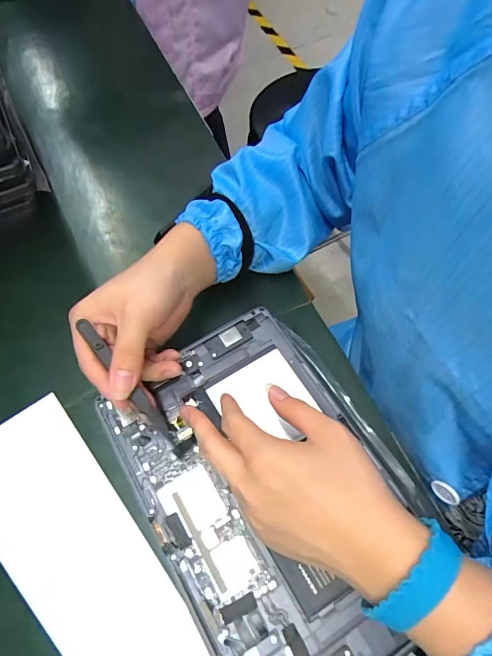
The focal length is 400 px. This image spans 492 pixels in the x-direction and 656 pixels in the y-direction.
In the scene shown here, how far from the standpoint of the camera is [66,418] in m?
0.339

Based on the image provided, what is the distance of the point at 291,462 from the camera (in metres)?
0.231

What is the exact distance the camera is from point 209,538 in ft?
0.919

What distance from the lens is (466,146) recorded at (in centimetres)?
20.3

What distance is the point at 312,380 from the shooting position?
0.332 m

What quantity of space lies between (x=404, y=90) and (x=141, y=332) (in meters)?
0.219

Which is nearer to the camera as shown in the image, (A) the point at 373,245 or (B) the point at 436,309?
(B) the point at 436,309

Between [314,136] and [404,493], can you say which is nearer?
[404,493]

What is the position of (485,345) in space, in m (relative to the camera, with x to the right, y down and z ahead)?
(0.121, 0.009, 0.208)

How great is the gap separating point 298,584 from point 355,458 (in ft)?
0.339

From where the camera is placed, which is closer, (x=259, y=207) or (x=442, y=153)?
(x=442, y=153)

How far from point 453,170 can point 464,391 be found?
117 millimetres

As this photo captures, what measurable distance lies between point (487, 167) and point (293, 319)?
0.214 meters

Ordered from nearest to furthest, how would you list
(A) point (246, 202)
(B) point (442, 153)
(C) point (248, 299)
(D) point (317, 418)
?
(B) point (442, 153) → (D) point (317, 418) → (A) point (246, 202) → (C) point (248, 299)

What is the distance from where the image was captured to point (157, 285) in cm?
29.0

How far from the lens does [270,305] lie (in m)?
0.391

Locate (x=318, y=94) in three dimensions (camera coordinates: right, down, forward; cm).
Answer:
(6.0, -19.6, 34.2)

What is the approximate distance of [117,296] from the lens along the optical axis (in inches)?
11.24

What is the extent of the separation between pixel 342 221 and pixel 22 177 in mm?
313

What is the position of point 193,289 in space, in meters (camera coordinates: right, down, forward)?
(-0.045, -0.032, 0.332)

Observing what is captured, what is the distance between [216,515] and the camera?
0.286 m

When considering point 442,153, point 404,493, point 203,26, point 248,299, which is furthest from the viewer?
point 203,26
